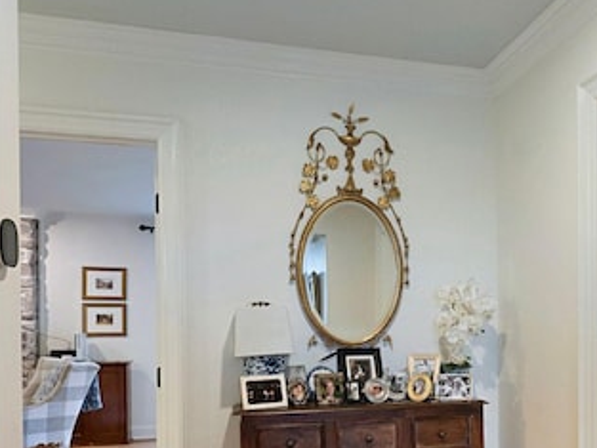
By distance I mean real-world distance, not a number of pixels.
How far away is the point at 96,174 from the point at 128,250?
201 centimetres

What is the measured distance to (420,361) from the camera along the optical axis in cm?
255

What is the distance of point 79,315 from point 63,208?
1.12m

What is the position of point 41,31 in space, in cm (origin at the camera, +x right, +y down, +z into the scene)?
(-95, -71, 275)

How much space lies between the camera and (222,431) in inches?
103

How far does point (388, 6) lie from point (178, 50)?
911 millimetres

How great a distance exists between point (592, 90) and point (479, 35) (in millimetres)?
639

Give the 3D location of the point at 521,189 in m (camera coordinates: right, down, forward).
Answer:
(0.97, -0.15, 2.60)

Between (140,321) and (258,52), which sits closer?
(258,52)

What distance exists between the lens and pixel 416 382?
2471 mm

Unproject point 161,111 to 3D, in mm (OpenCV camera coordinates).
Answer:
(-534, -442, 2784)

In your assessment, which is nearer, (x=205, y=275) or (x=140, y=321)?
(x=205, y=275)

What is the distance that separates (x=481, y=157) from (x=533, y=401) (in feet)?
3.90

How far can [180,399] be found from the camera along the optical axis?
259cm

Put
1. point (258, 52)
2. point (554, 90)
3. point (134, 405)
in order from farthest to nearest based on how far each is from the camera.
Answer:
1. point (134, 405)
2. point (258, 52)
3. point (554, 90)

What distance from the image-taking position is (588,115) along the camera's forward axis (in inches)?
81.9

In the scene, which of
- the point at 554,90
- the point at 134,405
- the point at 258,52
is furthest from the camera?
the point at 134,405

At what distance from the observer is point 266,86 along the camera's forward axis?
2853 mm

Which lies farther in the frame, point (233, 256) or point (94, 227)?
point (94, 227)

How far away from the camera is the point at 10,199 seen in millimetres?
1533

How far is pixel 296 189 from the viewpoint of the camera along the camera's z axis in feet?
9.24

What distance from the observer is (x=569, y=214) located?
2175 millimetres

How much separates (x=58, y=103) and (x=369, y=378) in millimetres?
1637
